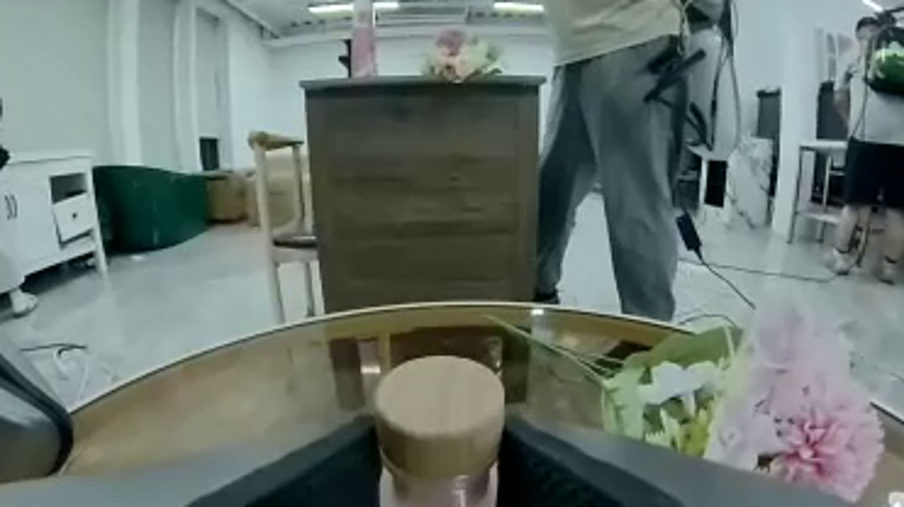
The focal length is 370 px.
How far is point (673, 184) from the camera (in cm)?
82.4
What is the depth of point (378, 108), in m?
0.678
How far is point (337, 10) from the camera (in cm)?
411.7
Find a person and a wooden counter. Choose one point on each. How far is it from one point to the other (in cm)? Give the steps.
Person: at (607, 10), depth ≈ 73.1 cm
Wooden counter: at (425, 191), depth ≈ 72.3 cm
Offset across the image ≈ 59.8 cm
Depth offset = 73.1 − 72.3 = 0.8 cm
Straight-line distance = √(offset across the image² + depth offset²) = √(59.8² + 0.8²) = 59.8 cm
